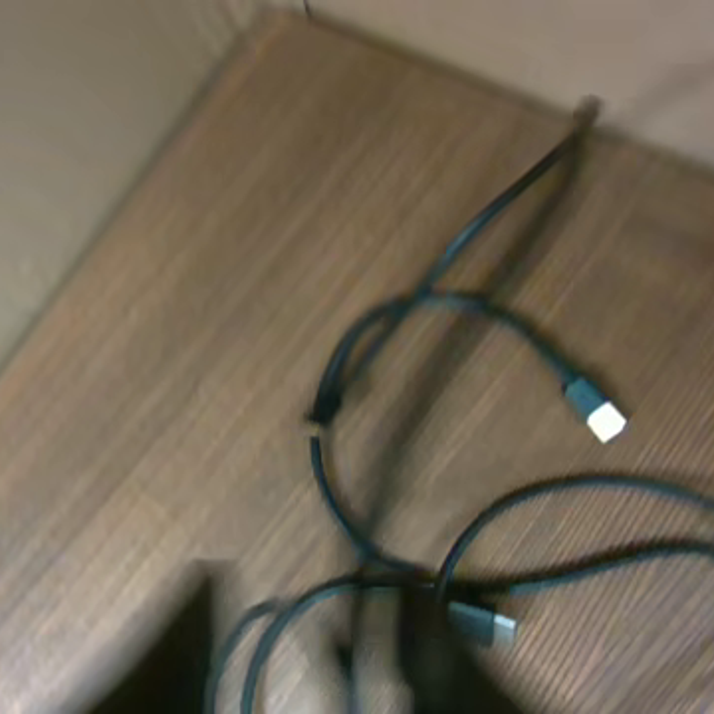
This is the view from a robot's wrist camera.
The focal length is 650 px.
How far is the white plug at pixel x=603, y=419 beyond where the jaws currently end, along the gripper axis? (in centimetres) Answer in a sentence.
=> Counting only the direction the gripper points, the white plug at pixel x=603, y=419 is ahead of the jaw tips by 19.5 centimetres.
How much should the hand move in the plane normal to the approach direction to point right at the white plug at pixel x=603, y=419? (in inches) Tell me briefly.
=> It's 5.4 inches right and 3.3 inches down.
